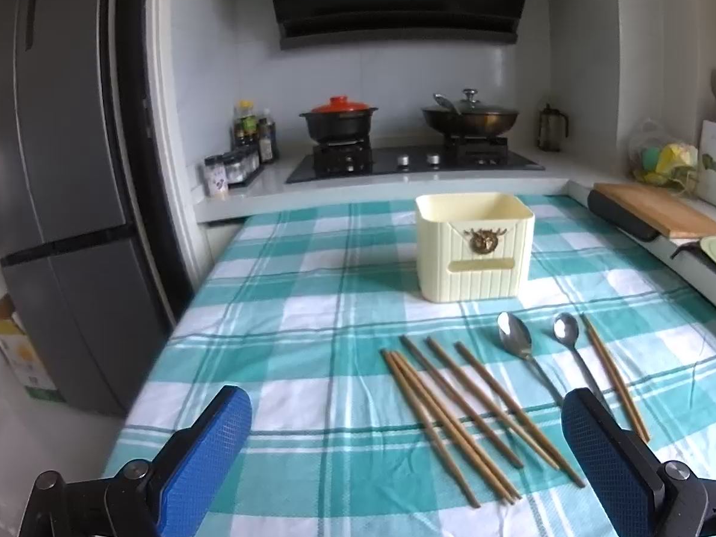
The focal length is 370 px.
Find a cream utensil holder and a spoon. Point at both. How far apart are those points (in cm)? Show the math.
Cream utensil holder: at (472, 237), depth ≈ 49.0 cm
Spoon: at (515, 338), depth ≈ 44.1 cm
Difference in the image plane ≈ 13.7 cm
Depth difference = 49.0 - 44.1 = 4.9 cm
Distance = √(difference in the image plane² + depth difference²) = √(13.7² + 4.9²) = 14.5 cm
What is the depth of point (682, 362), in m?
0.386
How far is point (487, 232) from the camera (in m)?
0.487
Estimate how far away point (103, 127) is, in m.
0.662
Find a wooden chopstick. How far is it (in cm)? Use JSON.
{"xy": [515, 408], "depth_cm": 35.6}
